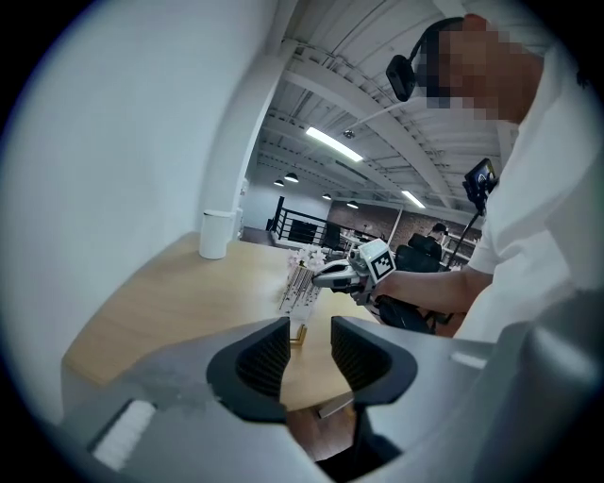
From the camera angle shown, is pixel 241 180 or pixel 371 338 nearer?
pixel 371 338

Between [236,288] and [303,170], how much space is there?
5.104 meters

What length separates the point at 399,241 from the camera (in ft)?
13.401

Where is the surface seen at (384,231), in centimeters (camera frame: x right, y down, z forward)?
(265.9, -39.0, 439.2)

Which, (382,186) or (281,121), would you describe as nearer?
(281,121)

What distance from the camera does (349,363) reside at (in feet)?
0.255

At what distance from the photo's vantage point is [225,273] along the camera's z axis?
22.81 inches

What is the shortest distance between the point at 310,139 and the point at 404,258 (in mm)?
3408

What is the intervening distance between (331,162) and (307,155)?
0.798 metres

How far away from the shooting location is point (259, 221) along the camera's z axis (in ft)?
16.277

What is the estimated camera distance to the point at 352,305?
0.645 m

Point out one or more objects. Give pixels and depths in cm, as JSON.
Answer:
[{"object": "holder", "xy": [297, 336], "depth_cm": 36.2}, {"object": "card", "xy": [297, 289], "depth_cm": 34.3}]

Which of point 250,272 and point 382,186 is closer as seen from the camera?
point 250,272

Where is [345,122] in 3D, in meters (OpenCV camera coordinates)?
(0.774, -2.294, 2.161)

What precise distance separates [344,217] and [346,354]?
16.961 feet

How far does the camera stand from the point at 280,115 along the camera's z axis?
97.41 inches

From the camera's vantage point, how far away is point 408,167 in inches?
107.68

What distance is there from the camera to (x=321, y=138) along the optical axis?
2.055 metres
